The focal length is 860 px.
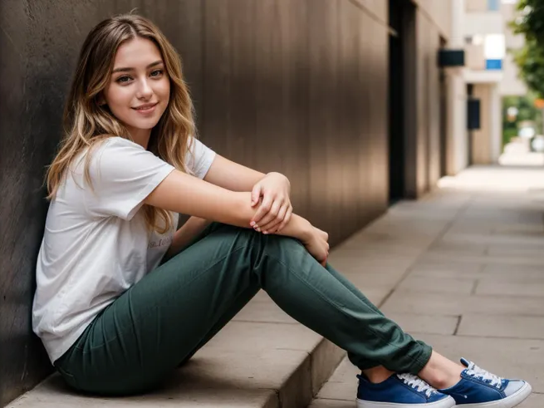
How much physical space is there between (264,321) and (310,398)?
31.9 inches

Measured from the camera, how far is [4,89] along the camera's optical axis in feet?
8.82

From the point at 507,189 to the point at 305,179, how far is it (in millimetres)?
9989

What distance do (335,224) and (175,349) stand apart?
520 centimetres

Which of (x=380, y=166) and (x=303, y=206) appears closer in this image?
(x=303, y=206)

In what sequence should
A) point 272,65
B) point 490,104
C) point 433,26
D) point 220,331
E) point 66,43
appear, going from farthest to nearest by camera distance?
point 490,104 > point 433,26 > point 272,65 > point 220,331 > point 66,43

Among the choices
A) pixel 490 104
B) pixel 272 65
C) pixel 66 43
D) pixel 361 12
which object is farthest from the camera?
pixel 490 104

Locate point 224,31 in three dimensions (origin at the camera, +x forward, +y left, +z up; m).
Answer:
(5.03, 0.28, 1.01)

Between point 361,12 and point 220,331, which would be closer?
point 220,331

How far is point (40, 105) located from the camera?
2.95 m

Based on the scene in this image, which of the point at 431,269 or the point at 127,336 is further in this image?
the point at 431,269

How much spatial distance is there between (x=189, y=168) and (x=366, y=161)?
6492 millimetres

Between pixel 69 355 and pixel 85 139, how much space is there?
676mm

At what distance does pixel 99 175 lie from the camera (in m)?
2.59

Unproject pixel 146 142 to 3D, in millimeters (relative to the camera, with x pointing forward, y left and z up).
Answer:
(2947, 431, 211)

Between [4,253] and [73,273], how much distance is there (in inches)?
9.5

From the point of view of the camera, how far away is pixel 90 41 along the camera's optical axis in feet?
8.99

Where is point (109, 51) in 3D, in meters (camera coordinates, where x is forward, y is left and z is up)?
(2.70, 0.51, 0.48)

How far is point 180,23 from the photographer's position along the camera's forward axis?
4.36 metres

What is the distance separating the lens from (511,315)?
4.80 metres

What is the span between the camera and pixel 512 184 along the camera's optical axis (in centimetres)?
1776

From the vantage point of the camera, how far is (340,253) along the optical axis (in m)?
7.37

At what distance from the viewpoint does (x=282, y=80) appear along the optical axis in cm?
621
